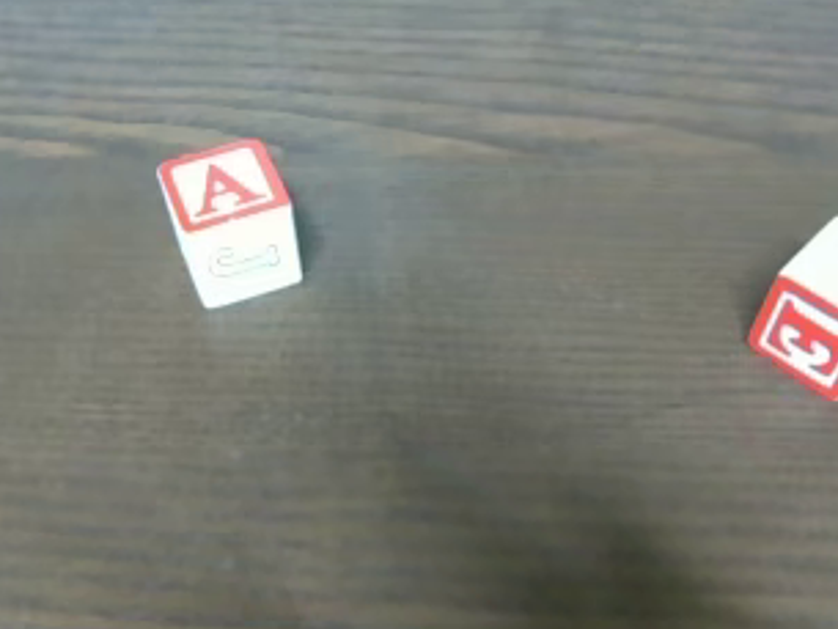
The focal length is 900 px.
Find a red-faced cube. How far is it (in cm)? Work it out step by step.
Location: (229, 201)
Endpoints: (212, 150), (257, 295)
Size in pixels = sqrt((257 - 212)**2 + (295 - 150)**2) = 152 px
Real size ~ 4.1 cm
Distance from the camera = focal length * real size / size in pixels = 900 * 4.1 / 152 = 24.3 cm
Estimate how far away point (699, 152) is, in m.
0.29
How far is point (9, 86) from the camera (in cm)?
30.8
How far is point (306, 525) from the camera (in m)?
0.22
